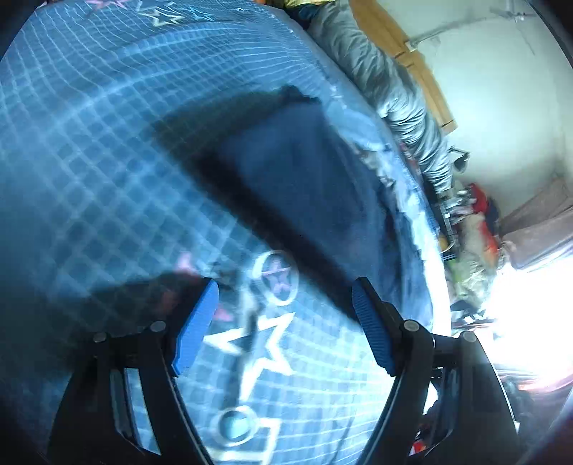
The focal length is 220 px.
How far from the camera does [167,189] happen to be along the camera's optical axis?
0.342ft

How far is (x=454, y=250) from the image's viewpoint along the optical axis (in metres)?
1.382

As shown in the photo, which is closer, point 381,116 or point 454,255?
point 381,116

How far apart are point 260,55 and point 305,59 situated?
23.7cm

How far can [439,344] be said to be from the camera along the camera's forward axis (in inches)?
2.45

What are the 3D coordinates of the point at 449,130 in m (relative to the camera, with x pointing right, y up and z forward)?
(1.122, 0.717, 1.048)

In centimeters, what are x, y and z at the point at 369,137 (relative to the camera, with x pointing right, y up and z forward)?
(21.7, 25.2, 49.4)

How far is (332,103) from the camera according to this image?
1.223ft

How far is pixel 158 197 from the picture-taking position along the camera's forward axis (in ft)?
0.326

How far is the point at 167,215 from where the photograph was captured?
10.1 centimetres

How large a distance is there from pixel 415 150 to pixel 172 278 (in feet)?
4.350

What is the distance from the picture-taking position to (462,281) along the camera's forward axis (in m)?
1.287

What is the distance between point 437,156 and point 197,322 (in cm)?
141.8

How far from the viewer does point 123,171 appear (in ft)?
0.285

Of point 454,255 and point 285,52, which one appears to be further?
point 454,255

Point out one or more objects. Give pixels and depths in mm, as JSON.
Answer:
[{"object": "grey duvet", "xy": [390, 93], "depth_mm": 700}]

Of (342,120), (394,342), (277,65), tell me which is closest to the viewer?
(394,342)

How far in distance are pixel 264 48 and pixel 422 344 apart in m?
0.397
